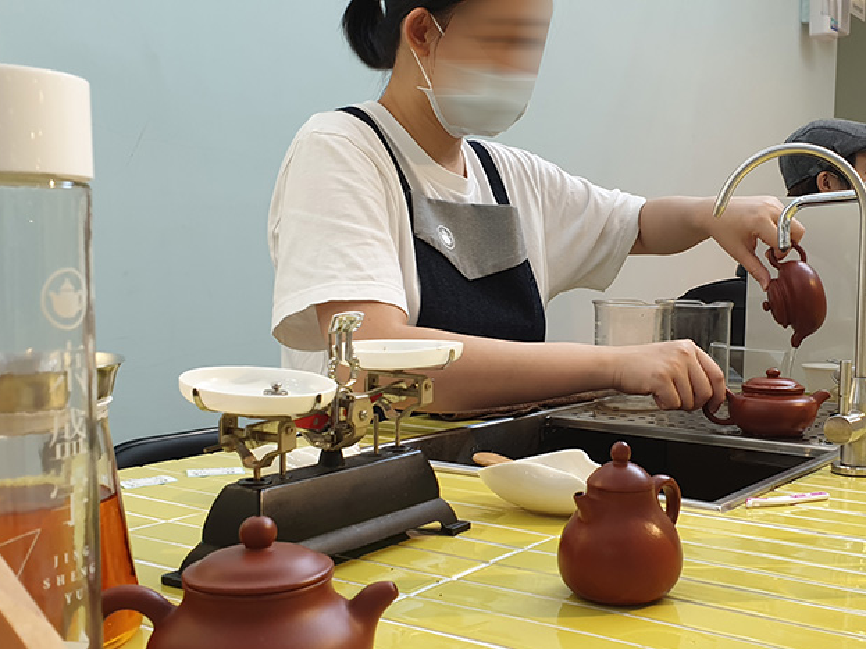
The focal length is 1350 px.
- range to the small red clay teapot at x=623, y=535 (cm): 73.2
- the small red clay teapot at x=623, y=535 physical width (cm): 8.5
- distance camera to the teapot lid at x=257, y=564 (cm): 57.9
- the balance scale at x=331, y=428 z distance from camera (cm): 82.9
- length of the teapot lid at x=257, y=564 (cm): 6.3
